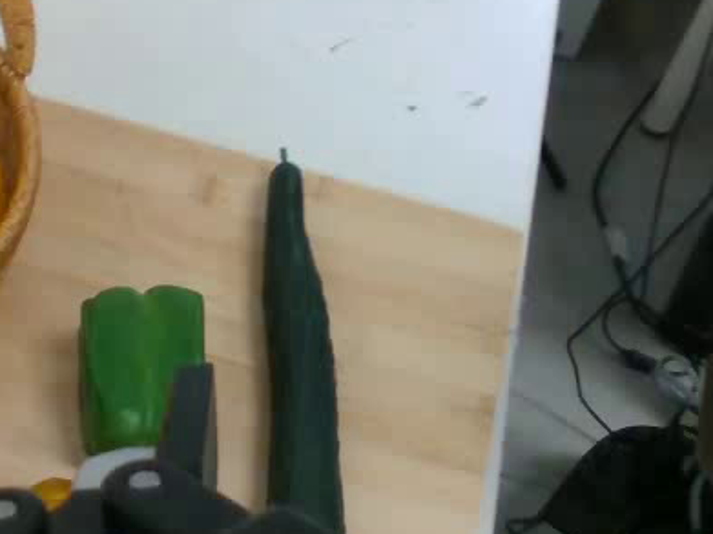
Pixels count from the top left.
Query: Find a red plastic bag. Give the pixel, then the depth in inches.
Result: I don't see the red plastic bag anywhere in the frame.
Query: At which pixel can you see a green pepper, and how far away, in inches?
Result: (137, 363), 20 inches
Query: Range to the spot at (354, 312) in inches?
Result: It's 24 inches away.
